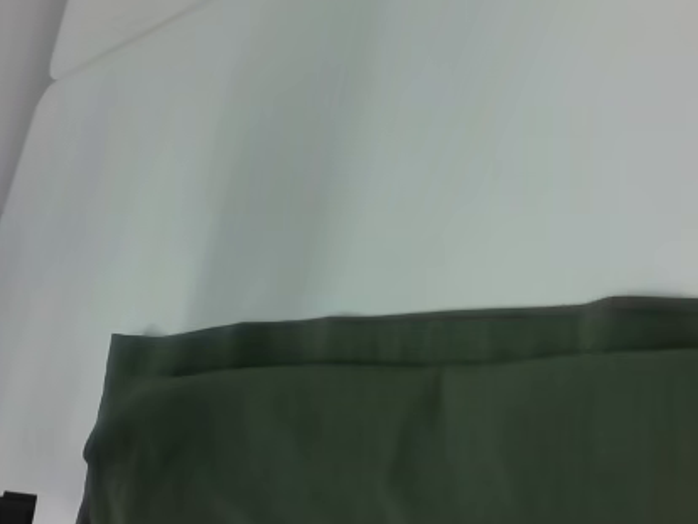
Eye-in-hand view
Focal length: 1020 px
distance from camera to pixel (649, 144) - 36 centimeters
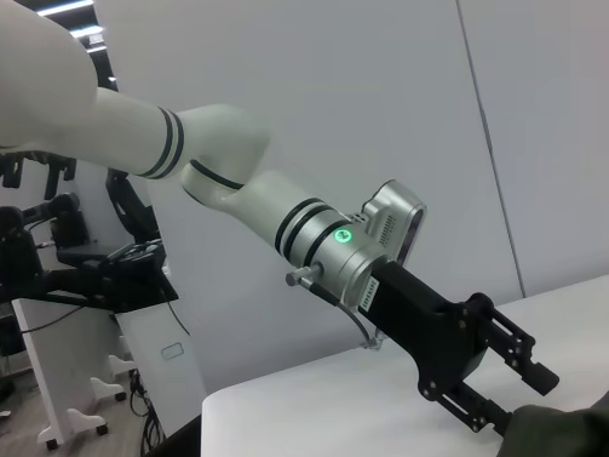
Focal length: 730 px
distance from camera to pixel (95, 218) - 469 centimeters
